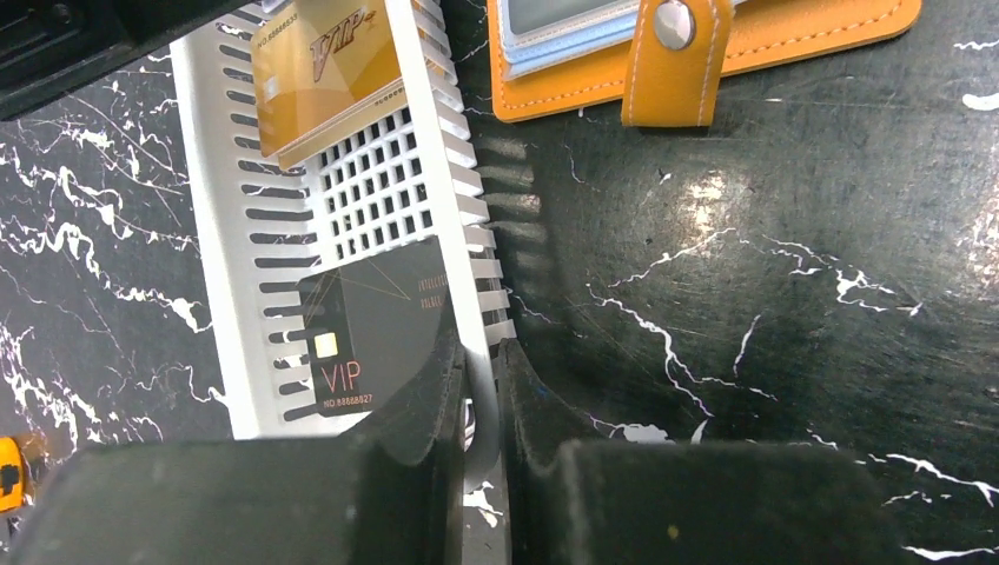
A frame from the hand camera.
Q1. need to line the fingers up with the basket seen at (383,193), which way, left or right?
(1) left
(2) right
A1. 1

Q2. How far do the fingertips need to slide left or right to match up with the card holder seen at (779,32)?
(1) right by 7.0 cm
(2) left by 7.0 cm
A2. 1

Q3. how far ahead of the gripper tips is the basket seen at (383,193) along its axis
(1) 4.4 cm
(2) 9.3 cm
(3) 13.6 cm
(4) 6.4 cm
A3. 4

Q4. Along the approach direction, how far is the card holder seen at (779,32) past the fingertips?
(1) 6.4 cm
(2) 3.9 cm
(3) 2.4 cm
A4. 2

